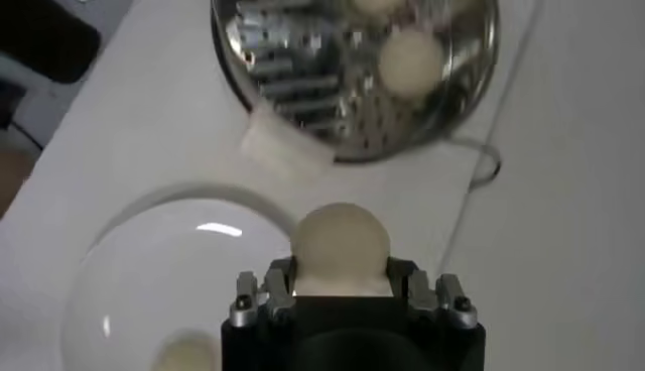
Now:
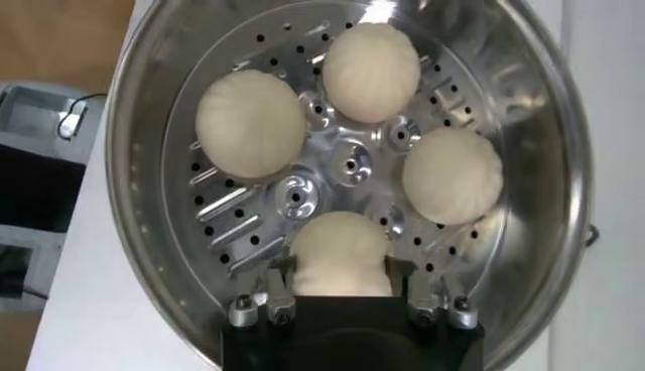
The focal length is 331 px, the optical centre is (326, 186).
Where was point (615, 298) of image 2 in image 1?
[501, 231]
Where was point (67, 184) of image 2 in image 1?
[75, 39]
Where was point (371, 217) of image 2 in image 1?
[351, 71]
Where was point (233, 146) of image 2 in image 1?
out of view
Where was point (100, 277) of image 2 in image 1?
[127, 81]
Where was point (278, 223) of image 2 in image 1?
[289, 52]
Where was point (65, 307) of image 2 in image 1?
[95, 94]
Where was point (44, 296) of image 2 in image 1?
[27, 135]
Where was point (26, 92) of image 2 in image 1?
out of view
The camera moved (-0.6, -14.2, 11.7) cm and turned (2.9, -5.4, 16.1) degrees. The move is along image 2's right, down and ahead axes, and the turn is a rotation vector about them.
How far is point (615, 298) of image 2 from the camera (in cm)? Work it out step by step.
Same point in image 1: (501, 231)
Lens distortion: small
Corrected for the turn = (501, 231) rotated by (-2.9, 5.4, -16.1) degrees = (552, 193)
Shift in y = 193 - 298 = -105 px
Pixels from centre = 193 - 186 = 7 px
Depth = (focal length * move down - pixels from centre * move ahead) / shift = (331 * (-14.2) - 7 * 11.7) / (-105) = (-4700.2 - 81.9) / (-105) = -4782.1 / (-105) = 45.5 cm
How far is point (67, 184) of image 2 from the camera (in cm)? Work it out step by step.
Same point in image 1: (75, 39)
Lens distortion: small
Corrected for the turn = (75, 39) rotated by (-2.9, 5.4, -16.1) degrees = (99, 132)
Shift in y = 132 - 184 = -52 px
Pixels from centre = 132 - 186 = -54 px
Depth = (focal length * move down - pixels from centre * move ahead) / shift = (331 * (-14.2) - (-54) * 11.7) / (-52) = (-4700.2 - (-631.8)) / (-52) = -4068.4 / (-52) = 78.2 cm
